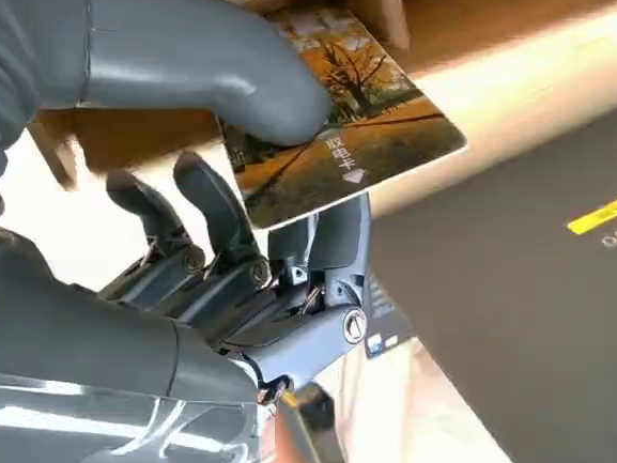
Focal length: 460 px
Query: Check whether the distance from the camera to the surface at (479, 301) is below 0.2 m.
Result: no
Query: Give the depth of the surface at (385, 324) relative to the camera. (in metres)
Result: 0.566 m
Query: Estimate the camera's range to the surface at (551, 412). (in metres)
Result: 0.243 m
Query: Estimate the true distance between the surface at (468, 320) and the surface at (538, 87). (in metres)
Result: 0.217 m
Query: what is distance of the surface at (468, 320) to the camera
(in metres)
Result: 0.304 m
Query: Please determine how far apart the surface at (390, 236) and the surface at (610, 234) are. (in metres)
Result: 0.162 m
Query: Depth of the surface at (390, 236) from the viewer (metres)?
Result: 0.394 m
